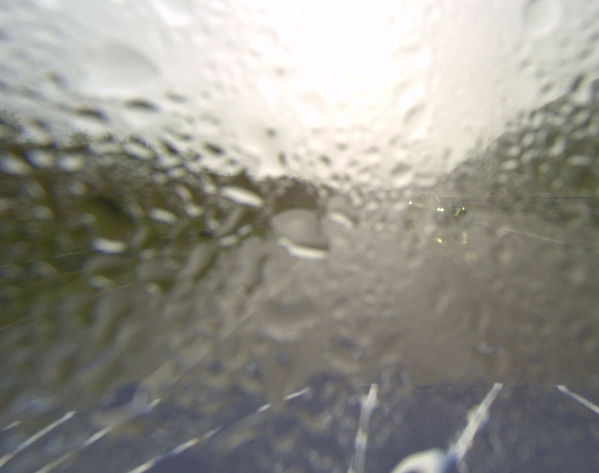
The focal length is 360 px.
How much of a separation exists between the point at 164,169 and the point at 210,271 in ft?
60.2

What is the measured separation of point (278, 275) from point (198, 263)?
3.41 meters

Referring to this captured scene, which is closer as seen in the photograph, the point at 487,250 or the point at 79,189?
the point at 487,250

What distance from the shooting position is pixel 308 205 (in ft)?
156

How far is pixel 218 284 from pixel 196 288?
16.3 inches

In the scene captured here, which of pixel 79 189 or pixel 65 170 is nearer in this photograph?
pixel 79 189

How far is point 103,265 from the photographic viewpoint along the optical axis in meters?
8.28

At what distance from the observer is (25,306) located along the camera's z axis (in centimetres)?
871

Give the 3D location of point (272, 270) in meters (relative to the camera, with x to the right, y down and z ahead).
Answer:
(-0.52, 0.79, 9.36)

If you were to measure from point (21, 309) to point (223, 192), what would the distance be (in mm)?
22091

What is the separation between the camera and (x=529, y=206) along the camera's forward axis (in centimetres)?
2259

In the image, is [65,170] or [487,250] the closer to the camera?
[487,250]

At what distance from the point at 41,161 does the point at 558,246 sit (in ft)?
67.2

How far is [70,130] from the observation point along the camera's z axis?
65.8 ft

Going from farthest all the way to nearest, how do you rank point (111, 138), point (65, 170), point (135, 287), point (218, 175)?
1. point (218, 175)
2. point (111, 138)
3. point (65, 170)
4. point (135, 287)

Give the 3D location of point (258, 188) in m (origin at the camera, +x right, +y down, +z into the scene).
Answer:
(-3.86, -5.35, 40.78)

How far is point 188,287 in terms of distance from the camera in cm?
822

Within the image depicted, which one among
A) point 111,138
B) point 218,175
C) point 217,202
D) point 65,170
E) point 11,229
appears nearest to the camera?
point 11,229

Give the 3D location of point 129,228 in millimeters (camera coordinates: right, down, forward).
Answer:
(-6143, -396, 15602)

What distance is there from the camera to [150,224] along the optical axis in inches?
679

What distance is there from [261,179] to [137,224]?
1287 inches

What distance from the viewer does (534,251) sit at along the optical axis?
890 centimetres

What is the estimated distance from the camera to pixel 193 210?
2196 cm
